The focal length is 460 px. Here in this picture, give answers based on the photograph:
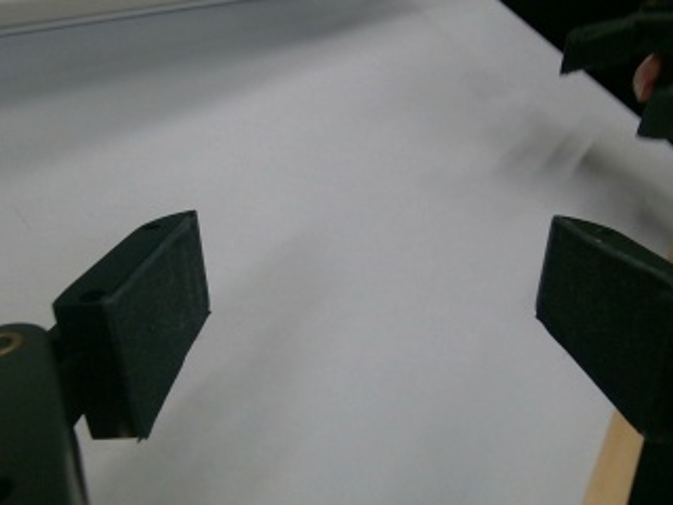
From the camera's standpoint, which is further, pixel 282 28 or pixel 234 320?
pixel 282 28

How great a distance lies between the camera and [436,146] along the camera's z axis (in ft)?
0.921

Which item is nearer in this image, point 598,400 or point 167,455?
point 167,455

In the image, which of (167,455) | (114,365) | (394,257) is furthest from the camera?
(394,257)

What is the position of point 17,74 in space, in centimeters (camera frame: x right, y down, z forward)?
(-13.0, -7.3, 18.6)

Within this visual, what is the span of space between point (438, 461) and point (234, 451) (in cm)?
7.4

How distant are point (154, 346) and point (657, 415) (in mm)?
88

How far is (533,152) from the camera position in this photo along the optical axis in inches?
12.96

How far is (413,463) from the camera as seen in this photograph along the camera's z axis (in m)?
0.159

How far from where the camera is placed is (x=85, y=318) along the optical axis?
0.069m

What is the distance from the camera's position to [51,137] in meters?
0.176

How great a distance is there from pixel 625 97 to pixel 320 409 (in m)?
0.467

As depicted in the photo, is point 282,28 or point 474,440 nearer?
point 474,440

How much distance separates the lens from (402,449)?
0.161 meters

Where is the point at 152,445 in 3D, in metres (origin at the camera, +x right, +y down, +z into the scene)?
(-0.053, 0.056, 0.131)

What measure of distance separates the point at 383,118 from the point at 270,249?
12.9 centimetres

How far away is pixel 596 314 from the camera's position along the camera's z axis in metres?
0.089

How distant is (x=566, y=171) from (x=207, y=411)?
0.305 m

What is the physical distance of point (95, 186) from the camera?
0.565 ft

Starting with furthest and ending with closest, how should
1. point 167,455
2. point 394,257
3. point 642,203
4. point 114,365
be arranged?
point 642,203 → point 394,257 → point 167,455 → point 114,365

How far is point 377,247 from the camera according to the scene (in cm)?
21.2

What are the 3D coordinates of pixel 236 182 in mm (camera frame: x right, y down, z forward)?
(-44, -31, 200)

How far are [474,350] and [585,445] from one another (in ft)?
0.207
